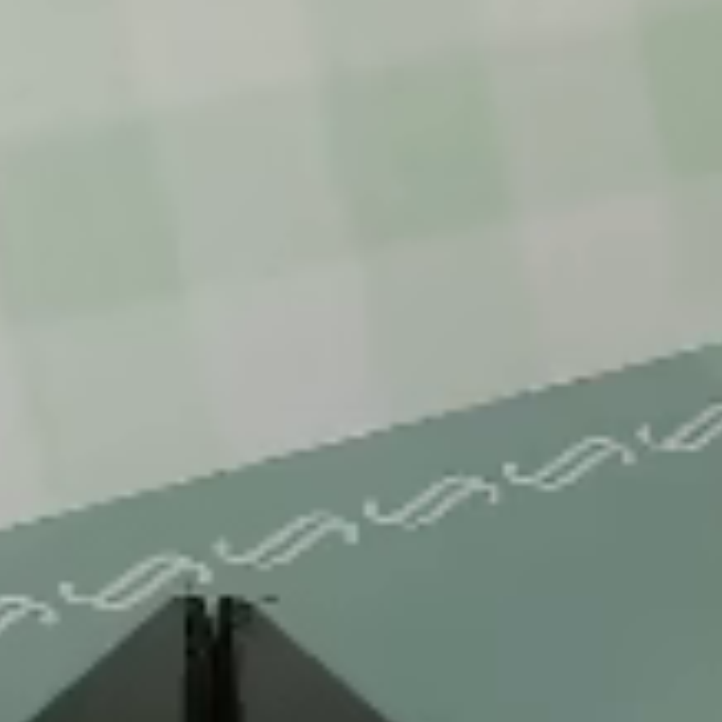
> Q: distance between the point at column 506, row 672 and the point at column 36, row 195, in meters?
approx. 0.151 meters
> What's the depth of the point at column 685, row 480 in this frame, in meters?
approx. 0.382 meters
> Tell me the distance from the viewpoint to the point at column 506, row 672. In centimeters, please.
approx. 36.7 centimeters
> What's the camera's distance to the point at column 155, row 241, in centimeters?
approx. 33.7 centimeters
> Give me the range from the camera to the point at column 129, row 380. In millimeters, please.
approx. 335 millimeters
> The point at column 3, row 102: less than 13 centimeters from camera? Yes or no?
no
